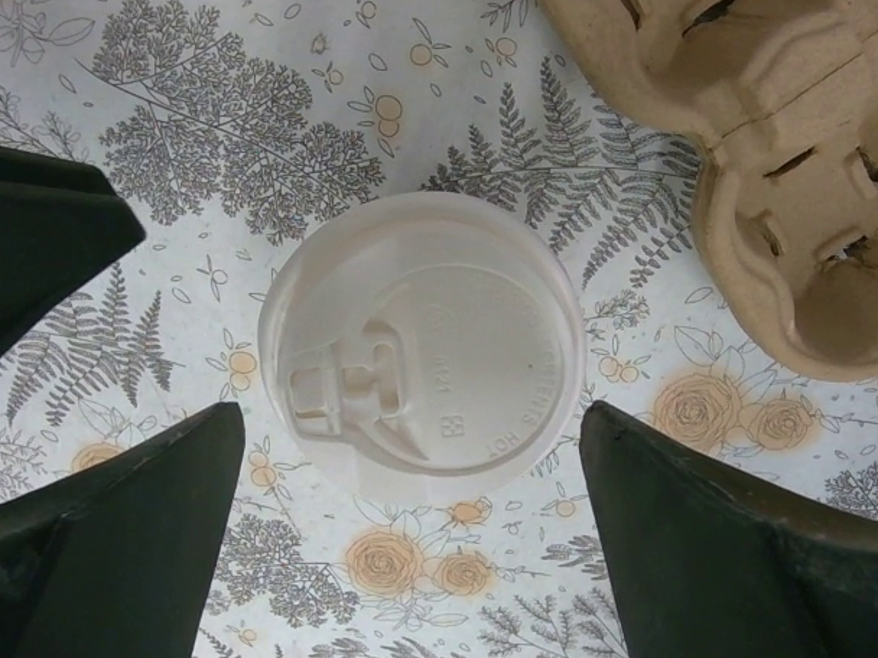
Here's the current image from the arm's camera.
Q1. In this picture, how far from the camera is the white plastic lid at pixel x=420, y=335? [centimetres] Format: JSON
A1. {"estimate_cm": 16.0}

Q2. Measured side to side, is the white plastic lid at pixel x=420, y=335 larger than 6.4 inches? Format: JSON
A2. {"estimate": false}

